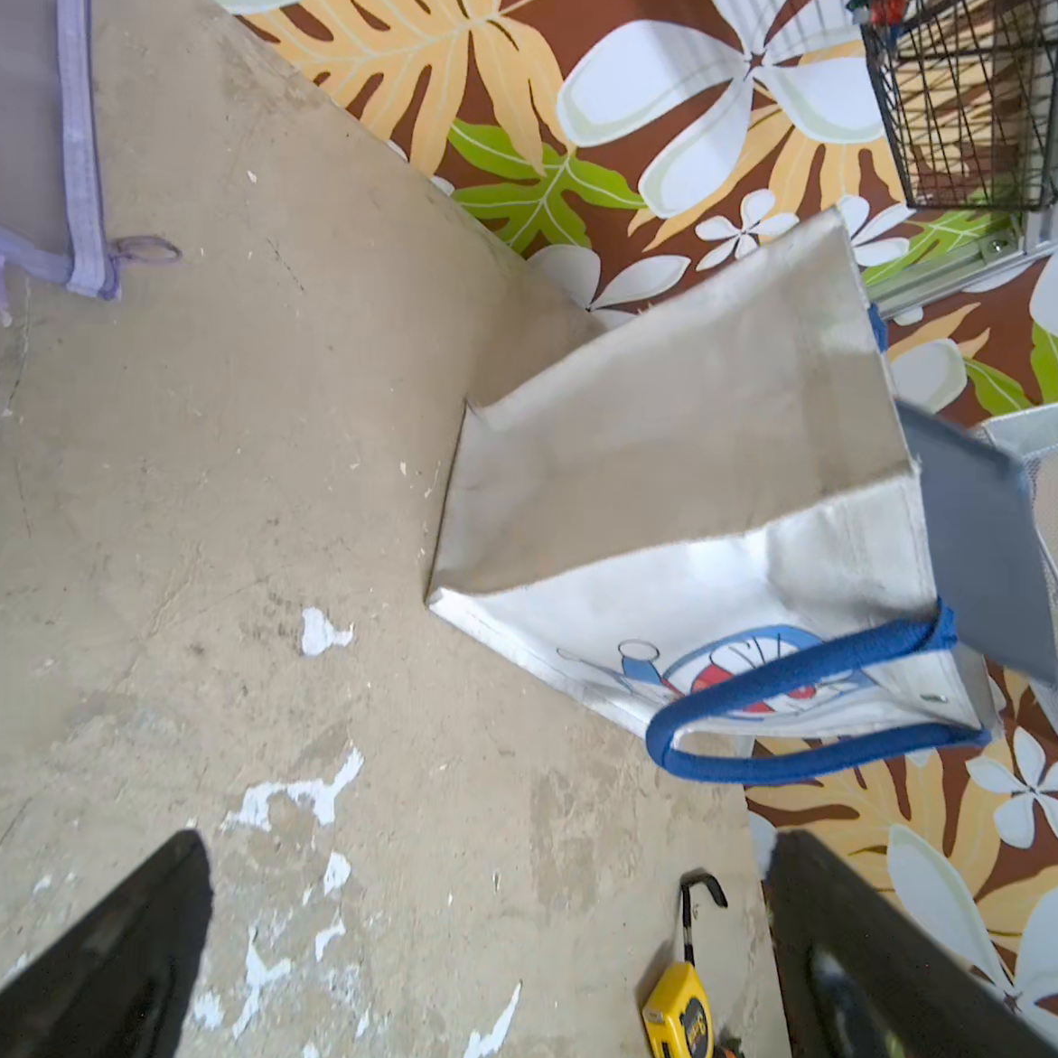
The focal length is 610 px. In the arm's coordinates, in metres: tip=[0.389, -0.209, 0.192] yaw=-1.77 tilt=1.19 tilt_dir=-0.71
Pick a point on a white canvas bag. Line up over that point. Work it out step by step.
White canvas bag: pixel (662, 459)
Going straight down, the gripper lands at: (70, 865)
Offset right in the picture ≈ 0.171 m
Offset up in the picture ≈ 0.170 m
Picture right, in the arm's axes = (cos(yaw), sin(yaw)) = (cos(-1.77), sin(-1.77)) = (-0.198, -0.980)
Picture up, in the arm's axes = (-sin(yaw), cos(yaw)) = (0.980, -0.198)
Move = offset right · picture right + offset up · picture up = 0.171 · (-0.198, -0.980) + 0.170 · (0.980, -0.198) = (0.133, -0.201) m
Target = tip + move = (0.389, -0.209) + (0.133, -0.201) = (0.522, -0.410) m
Length of the move = √(0.133² + (-0.201)²) = 0.241 m
Lined up before moving (within 0.02 m)? 0.241 ≥ 0.02, so no
